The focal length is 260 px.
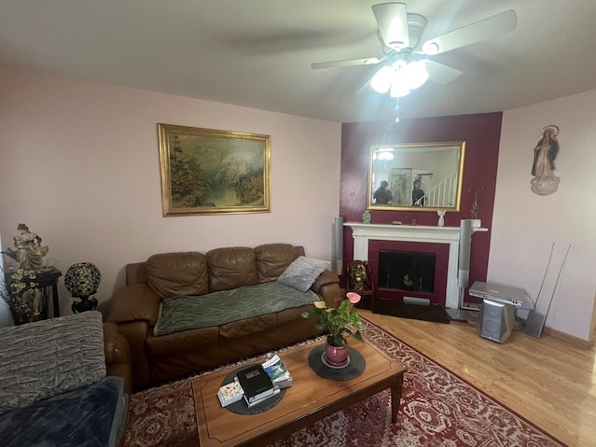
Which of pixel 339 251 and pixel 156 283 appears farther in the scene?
pixel 339 251

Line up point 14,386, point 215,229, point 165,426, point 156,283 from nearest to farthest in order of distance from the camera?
1. point 14,386
2. point 165,426
3. point 156,283
4. point 215,229

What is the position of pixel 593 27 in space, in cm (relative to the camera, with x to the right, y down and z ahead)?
(168, -111, 148)

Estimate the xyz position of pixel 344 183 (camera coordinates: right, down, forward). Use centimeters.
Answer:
(69, -59, 383)

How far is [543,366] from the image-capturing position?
2294 millimetres

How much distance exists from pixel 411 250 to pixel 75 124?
155 inches

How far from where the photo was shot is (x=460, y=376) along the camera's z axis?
2.15 m

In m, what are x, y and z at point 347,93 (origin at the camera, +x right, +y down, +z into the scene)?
(0.48, -1.26, 2.54)

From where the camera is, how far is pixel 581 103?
2.51 meters

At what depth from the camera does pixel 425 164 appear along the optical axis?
3389 mm

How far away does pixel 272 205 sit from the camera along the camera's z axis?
3.40 m

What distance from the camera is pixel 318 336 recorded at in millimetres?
2744

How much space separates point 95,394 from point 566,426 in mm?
2869

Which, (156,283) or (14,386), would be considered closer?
(14,386)

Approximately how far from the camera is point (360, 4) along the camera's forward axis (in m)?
1.33

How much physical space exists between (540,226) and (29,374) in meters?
4.43

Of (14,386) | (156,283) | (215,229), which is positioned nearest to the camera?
(14,386)

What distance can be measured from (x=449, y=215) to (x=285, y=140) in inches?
91.9

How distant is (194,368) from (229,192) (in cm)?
183

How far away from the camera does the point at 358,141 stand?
3680mm

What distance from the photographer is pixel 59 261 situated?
2421 mm

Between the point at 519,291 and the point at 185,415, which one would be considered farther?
the point at 519,291

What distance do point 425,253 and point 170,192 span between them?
10.6 ft
